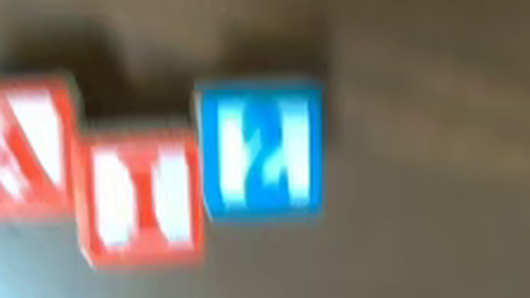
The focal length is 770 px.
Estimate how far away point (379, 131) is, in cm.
21.9
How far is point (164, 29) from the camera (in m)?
0.21
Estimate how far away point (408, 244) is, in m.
0.22
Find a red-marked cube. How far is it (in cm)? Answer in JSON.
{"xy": [138, 169], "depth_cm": 18.7}
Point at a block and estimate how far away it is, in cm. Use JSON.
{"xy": [259, 117], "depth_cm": 18.6}
